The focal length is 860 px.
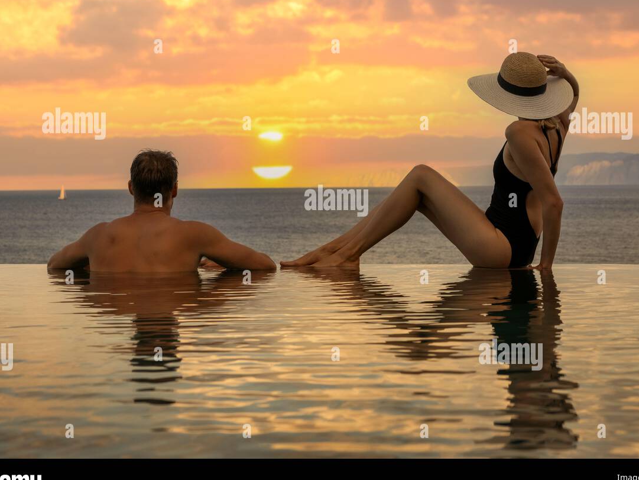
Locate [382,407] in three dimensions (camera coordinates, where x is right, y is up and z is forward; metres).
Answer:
(0.20, -0.53, 2.72)

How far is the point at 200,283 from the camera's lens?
659 centimetres

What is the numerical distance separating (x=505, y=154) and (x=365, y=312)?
253cm

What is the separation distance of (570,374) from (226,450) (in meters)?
1.46

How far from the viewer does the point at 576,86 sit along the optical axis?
720 cm

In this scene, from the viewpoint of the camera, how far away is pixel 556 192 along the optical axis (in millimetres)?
6465

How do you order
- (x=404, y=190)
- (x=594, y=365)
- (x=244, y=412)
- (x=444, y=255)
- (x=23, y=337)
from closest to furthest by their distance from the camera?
(x=244, y=412) → (x=594, y=365) → (x=23, y=337) → (x=404, y=190) → (x=444, y=255)

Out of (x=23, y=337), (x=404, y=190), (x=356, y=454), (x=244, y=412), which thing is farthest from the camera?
(x=404, y=190)

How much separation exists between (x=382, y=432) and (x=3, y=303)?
13.0 feet

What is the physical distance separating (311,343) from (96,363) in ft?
3.20

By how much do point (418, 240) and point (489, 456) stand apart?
65936 mm

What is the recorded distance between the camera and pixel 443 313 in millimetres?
4887

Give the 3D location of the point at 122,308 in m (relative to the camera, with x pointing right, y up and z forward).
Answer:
(-1.18, -0.41, 5.14)

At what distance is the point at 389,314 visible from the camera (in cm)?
490

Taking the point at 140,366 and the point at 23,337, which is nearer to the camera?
the point at 140,366

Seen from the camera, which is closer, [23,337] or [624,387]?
[624,387]

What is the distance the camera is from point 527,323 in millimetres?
4443

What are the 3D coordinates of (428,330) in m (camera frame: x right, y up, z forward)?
(0.55, -0.45, 4.26)

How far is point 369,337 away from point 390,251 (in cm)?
5405

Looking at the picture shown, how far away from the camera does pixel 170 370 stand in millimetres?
3296

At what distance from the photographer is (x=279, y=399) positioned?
2858mm

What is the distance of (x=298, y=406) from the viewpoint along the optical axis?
2769 mm
